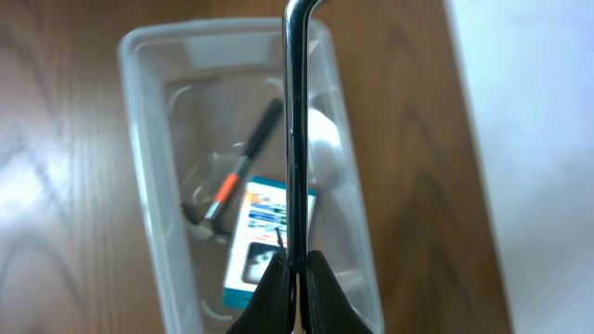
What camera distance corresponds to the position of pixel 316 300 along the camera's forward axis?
2.65 inches

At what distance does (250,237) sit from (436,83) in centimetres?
34.1

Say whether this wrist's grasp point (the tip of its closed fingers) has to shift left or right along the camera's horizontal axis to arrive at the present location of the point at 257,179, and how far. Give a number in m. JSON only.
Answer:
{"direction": "left", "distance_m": 0.041}

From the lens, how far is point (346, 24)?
409 millimetres

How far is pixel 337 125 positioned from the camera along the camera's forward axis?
0.954ft

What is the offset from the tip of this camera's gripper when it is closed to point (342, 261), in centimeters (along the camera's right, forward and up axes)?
(6.1, 28.6, -8.6)

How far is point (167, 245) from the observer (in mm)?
333

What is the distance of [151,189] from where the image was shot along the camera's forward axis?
9.80 inches

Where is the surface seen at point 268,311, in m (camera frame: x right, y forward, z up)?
(-0.005, 0.063, -0.030)

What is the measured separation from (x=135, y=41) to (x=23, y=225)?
0.223m

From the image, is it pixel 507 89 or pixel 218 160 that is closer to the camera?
pixel 218 160

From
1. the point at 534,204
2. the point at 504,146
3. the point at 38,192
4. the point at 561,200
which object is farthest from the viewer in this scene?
the point at 504,146

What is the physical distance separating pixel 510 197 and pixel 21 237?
57.6 cm

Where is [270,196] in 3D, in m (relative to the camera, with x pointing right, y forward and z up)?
(-0.026, 0.339, -0.034)

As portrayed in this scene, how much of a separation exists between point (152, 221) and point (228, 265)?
0.363 feet

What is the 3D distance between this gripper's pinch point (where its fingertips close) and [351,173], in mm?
210

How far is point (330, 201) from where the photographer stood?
38.3cm

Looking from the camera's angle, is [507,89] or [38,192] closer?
[38,192]

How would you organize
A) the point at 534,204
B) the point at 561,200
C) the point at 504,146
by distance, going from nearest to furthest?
the point at 561,200
the point at 534,204
the point at 504,146

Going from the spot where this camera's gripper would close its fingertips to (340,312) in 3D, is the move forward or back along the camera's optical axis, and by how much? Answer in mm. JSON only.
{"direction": "back", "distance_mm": 33}

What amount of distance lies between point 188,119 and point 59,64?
0.474 ft

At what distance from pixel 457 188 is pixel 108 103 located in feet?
1.518

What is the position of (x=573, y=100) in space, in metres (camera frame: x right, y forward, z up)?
(0.294, 0.315, 0.069)

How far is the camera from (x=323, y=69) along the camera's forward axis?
0.940 feet

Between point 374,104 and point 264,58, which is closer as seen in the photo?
point 264,58

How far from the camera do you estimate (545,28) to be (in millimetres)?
330

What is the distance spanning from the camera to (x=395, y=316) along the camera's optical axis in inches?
15.47
